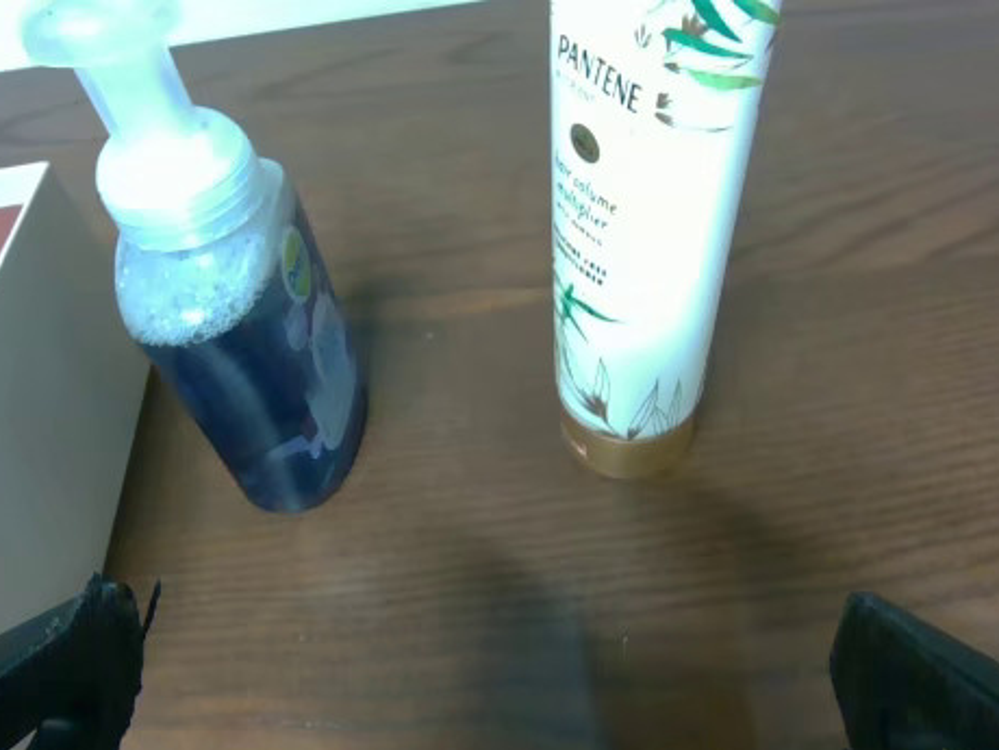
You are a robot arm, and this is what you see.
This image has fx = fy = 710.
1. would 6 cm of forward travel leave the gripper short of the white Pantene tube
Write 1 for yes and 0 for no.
1
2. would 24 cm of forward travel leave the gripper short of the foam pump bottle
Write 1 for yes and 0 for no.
0
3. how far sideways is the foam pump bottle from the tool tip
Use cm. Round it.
7 cm to the left or so.
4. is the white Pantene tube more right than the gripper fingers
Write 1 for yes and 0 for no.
1
